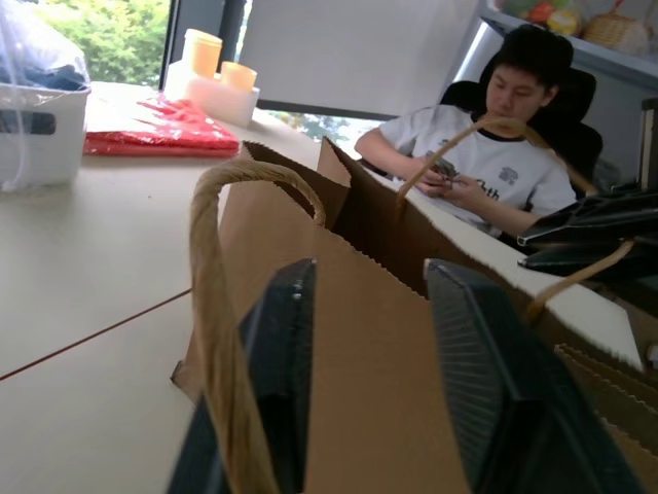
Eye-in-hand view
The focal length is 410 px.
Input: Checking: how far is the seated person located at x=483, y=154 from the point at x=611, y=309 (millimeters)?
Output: 582
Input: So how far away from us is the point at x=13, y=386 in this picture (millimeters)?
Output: 213
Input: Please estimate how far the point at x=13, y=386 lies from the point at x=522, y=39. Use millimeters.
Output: 1113
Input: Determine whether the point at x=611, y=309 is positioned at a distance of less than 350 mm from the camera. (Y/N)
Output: N.
